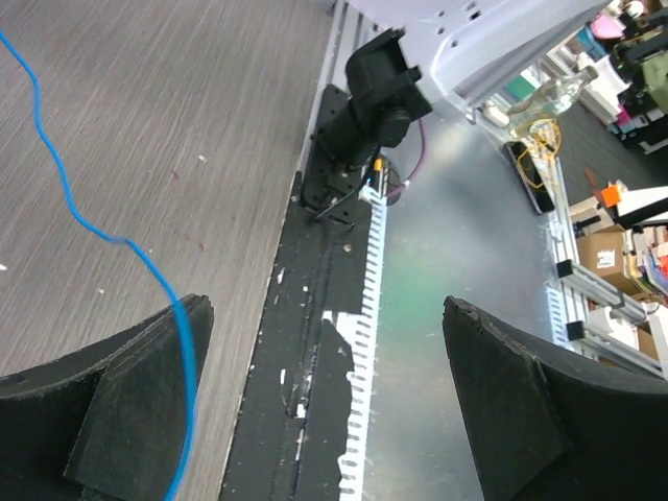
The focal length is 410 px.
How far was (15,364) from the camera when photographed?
0.260m

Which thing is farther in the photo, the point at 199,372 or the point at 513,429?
the point at 199,372

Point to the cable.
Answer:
[67, 192]

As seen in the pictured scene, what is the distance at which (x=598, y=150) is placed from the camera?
371.8 cm

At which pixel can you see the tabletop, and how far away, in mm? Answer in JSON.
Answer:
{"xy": [209, 104], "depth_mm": 424}

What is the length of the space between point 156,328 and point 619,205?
3.935m

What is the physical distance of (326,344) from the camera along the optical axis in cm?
39.2

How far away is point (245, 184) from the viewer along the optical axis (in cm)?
41.3

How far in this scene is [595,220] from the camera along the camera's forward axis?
2.507 m

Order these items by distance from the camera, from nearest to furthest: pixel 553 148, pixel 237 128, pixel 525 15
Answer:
pixel 525 15 < pixel 237 128 < pixel 553 148

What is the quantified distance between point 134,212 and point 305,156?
206mm

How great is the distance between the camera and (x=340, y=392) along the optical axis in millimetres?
382

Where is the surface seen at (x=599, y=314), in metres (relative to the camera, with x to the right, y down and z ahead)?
(0.456, 0.107, 0.699)

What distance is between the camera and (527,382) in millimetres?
84

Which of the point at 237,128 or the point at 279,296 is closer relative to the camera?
the point at 279,296

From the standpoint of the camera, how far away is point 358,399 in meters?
0.391

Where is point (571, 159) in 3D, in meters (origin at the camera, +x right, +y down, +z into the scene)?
(1.885, -0.746, 3.238)

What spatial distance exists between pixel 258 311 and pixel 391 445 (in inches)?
7.20

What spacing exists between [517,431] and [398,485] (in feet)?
1.124
